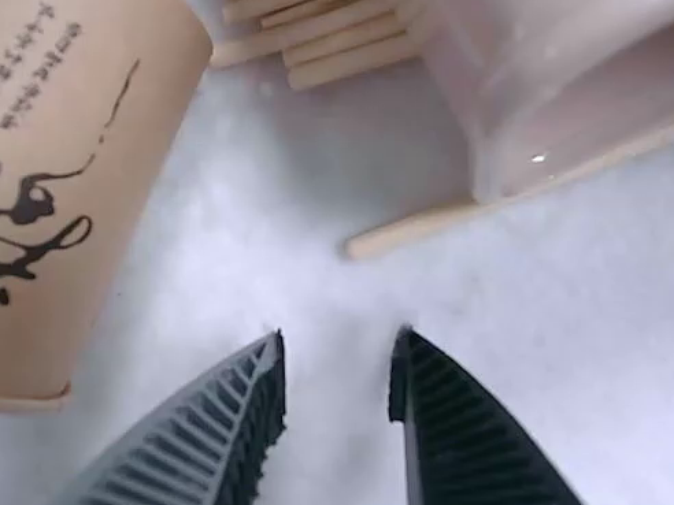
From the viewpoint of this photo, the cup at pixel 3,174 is 4 in away.
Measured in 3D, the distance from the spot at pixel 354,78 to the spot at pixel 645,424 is 4 in.
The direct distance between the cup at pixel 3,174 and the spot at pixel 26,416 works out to 3 in.
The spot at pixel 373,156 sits 6 in from the camera.
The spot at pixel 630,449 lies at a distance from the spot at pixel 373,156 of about 3 in.
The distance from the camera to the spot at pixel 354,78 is 6 in.
